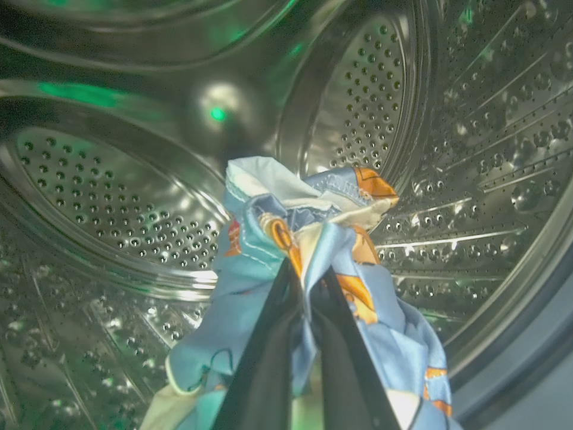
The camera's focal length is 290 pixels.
Prompt: Tell me the distance between the camera and point [125, 35]. Reply in plain English.
Response: 28.6 cm.

Prompt: Is distance camera to point [290, 144] smaller than 20 cm? True or false?
Response: false

Prompt: Is point [148, 211] more distant from the camera than 20 cm? True or false?
Response: true

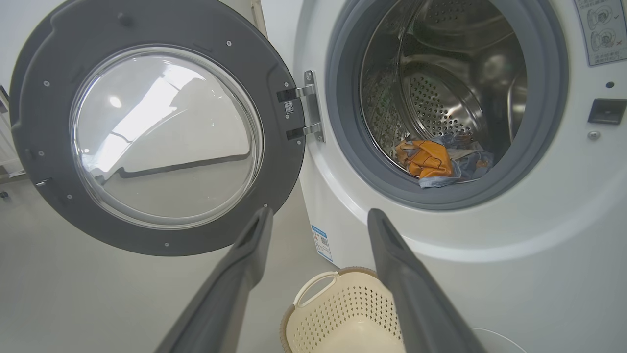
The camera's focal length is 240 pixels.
Prompt: Tell me the distance between the camera and point [274, 181]. Reply in plain English.
Response: 50.0 cm.

Prompt: Is distance camera to point [374, 163] smaller than 20 cm? True or false?
Response: false

Prompt: Is point [231, 281] more distant from the camera than 10 cm? True or false?
Response: false

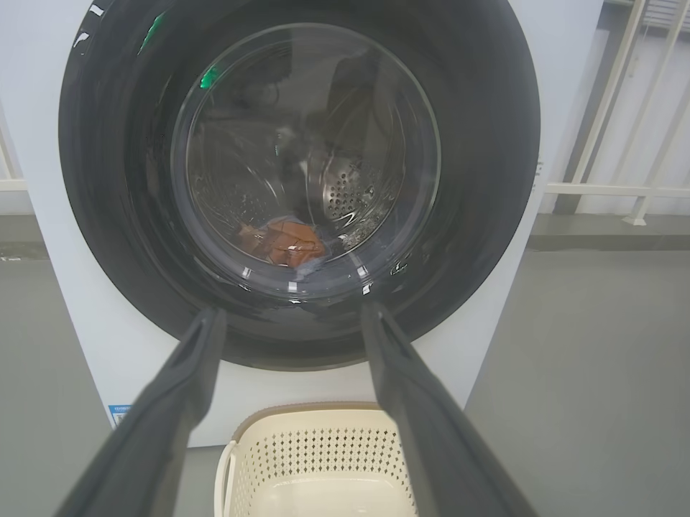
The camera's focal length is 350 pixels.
Prompt: Tell me the distance between the camera and point [621, 322]. Reply in plain English.
Response: 107.8 cm.

Prompt: Is distance camera to point [597, 437] smaller than 30 cm? True or false?
Response: false

Prompt: Is point [340, 265] more distant from the camera than 30 cm? True or false?
Response: true

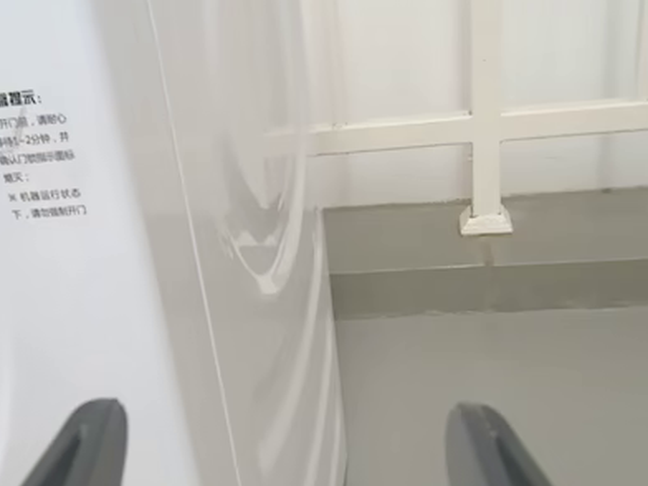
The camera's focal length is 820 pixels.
Prompt: Tell me the distance between the camera and point [625, 83]. Reply in plain English.
Response: 125.3 cm.

Prompt: Is distance camera to point [172, 304] smaller than 50 cm? True or false?
Response: true

Prompt: Is point [138, 144] more distant from the camera than 49 cm? True or false?
Response: false

